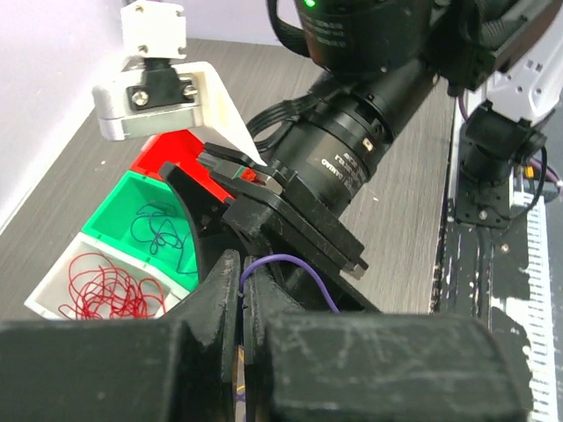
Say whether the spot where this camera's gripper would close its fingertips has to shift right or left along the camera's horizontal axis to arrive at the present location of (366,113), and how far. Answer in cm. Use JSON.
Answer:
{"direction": "right", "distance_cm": 5.9}

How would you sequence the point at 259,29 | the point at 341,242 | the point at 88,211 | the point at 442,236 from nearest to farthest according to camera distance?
the point at 341,242, the point at 442,236, the point at 88,211, the point at 259,29

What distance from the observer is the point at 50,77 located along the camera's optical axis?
2.286 feet

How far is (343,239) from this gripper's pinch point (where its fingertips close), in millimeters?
64

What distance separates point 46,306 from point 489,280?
60.2 centimetres

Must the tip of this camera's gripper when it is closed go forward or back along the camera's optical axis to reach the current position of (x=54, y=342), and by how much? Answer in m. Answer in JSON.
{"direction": "back", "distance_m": 0.117}

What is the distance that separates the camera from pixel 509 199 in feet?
1.93

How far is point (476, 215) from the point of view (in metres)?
0.58

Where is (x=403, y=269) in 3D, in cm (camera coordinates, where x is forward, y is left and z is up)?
(54.9, -16.9, -8.2)

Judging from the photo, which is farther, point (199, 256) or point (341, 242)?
point (199, 256)

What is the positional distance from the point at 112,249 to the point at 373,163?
417 millimetres

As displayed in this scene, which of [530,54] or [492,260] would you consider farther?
[492,260]

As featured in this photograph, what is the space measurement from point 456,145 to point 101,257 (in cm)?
59.3

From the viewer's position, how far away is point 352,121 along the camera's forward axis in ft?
0.64

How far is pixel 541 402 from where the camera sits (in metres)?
0.45

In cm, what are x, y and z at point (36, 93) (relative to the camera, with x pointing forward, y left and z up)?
(67.2, 46.1, 22.2)

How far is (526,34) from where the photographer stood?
0.21m

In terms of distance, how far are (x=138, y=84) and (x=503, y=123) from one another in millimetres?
489

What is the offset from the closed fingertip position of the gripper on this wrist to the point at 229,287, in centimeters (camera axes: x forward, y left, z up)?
(-4.6, -0.2, -0.2)

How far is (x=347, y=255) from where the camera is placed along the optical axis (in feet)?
0.64

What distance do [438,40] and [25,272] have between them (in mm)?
655

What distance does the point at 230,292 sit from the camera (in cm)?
10.0

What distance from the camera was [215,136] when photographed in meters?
0.17

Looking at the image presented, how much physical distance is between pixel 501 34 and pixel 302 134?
112mm

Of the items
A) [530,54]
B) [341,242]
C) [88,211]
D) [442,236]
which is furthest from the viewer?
[88,211]

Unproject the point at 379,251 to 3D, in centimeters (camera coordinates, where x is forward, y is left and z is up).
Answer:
(56.5, -14.1, -5.9)

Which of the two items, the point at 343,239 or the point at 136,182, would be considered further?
the point at 136,182
